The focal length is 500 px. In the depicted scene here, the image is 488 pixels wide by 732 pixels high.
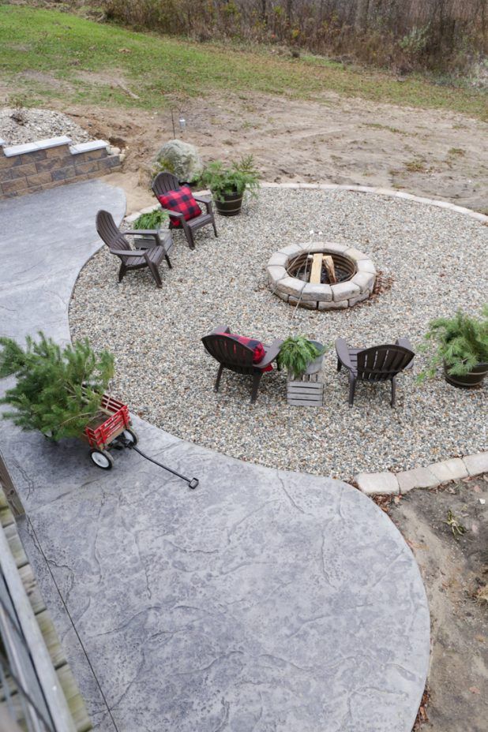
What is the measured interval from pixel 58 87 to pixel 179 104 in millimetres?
3103

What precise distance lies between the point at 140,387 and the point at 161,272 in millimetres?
2262

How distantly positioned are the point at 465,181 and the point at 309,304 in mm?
5174

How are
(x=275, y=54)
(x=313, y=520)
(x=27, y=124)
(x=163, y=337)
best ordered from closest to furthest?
(x=313, y=520)
(x=163, y=337)
(x=27, y=124)
(x=275, y=54)

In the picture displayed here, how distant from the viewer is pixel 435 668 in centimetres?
304

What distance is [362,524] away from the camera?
3.78 metres

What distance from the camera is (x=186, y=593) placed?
339 cm

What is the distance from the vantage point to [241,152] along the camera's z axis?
33.8ft

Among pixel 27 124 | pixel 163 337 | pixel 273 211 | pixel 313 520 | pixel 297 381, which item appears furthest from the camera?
pixel 27 124

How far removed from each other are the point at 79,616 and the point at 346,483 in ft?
7.15

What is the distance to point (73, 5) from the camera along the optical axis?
19.0m

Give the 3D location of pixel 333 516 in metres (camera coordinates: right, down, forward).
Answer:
(0.68, 1.15, 3.84)

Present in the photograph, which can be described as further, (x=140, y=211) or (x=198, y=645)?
(x=140, y=211)

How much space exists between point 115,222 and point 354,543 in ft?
21.0

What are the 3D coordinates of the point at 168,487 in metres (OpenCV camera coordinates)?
(-0.61, 0.99, 4.08)

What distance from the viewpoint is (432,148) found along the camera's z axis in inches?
414

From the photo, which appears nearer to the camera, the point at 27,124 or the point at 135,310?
the point at 135,310

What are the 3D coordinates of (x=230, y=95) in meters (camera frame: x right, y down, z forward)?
(-0.35, -7.18, 13.34)

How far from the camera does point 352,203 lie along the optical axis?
8.32 meters

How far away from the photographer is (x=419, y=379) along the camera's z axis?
4.76 meters

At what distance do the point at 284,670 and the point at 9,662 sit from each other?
7.15 ft

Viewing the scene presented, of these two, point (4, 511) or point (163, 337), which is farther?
point (163, 337)

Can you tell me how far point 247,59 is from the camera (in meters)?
16.3
